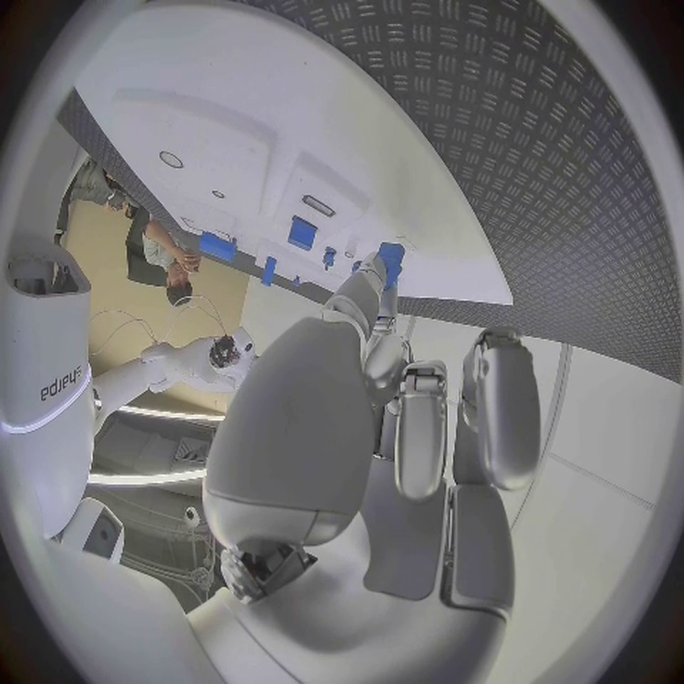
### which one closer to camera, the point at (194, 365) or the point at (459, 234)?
point at (459, 234)

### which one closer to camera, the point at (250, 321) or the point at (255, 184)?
point at (255, 184)

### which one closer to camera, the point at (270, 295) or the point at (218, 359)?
point at (218, 359)

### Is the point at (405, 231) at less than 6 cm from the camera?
No.

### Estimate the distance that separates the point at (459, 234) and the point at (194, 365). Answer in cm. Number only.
54

